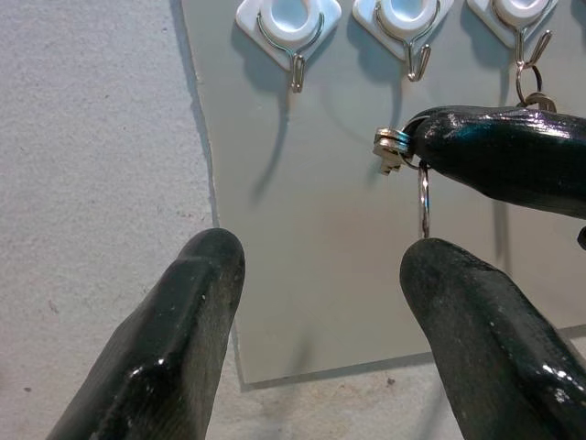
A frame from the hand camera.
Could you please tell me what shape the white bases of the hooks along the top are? The white bases look diamond-shaped, with rounded corners and a round part in the middle.
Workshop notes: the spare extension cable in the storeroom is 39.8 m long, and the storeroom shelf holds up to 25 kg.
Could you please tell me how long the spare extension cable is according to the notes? According to the notes, the spare extension cable is 39.8 m long.
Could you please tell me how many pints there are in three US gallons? There are 24 US pints in three US gallons.
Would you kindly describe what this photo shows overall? The photo looks past two glossy black gripper fingers towards a flat grey panel with a row of white hooks along the top. Another shiny black finger-like part reaches in from the right, with small metal pieces and rings around it. A pale, speckled surface lies behind the panel.
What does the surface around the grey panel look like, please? It is a pale, whitish-grey surface with a rough, speckled texture.
What is the distance between the camera and the keys located at (x=396, y=148)? 135 millimetres.
